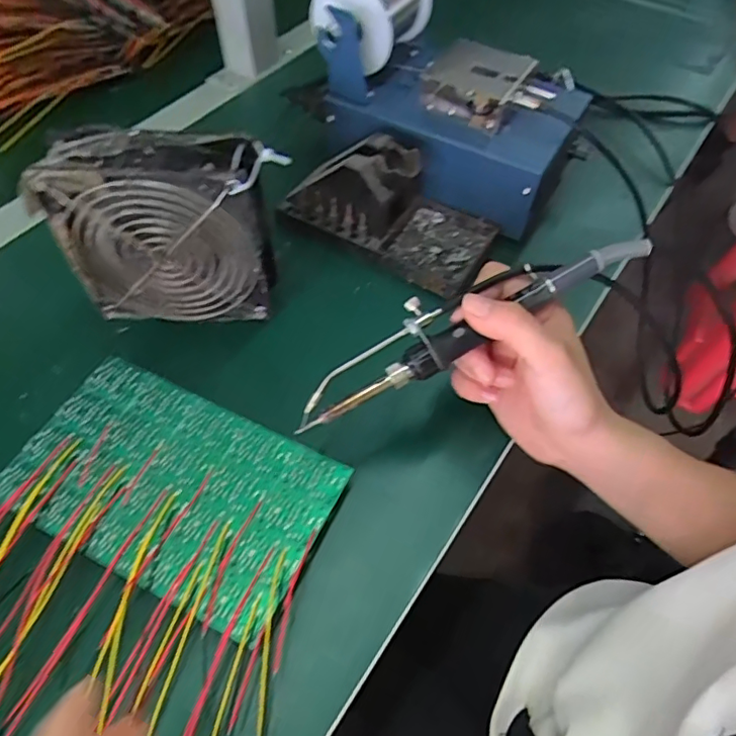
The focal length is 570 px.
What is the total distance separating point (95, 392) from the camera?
1.137 feet

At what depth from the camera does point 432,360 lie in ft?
0.981

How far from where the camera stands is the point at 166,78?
1.976 feet

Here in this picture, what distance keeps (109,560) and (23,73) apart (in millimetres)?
491

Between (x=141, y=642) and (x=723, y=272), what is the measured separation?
1.497m

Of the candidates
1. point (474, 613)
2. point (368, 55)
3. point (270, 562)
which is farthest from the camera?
point (474, 613)

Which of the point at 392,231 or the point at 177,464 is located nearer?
the point at 177,464

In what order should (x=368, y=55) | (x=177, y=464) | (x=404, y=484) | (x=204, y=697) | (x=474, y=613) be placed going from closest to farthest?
(x=204, y=697)
(x=177, y=464)
(x=404, y=484)
(x=368, y=55)
(x=474, y=613)

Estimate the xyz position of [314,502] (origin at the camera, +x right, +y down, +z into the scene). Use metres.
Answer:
(-0.029, 0.074, 0.310)

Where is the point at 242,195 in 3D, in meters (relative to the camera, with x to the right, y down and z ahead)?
(-0.070, -0.096, 0.316)

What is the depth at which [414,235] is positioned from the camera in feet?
1.456

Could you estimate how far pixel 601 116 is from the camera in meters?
0.546

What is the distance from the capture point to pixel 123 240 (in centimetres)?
33.7

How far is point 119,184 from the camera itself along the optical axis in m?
0.305

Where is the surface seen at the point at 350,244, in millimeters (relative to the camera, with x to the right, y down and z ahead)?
(-13, -93, 424)

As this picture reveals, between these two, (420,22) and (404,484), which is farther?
(420,22)

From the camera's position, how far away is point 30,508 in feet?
1.008

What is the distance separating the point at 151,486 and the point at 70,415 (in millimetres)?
72

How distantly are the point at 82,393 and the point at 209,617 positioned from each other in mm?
160

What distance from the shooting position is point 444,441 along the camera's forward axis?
1.296 ft

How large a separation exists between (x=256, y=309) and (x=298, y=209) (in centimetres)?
9.9

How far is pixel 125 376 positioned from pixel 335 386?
0.142 m
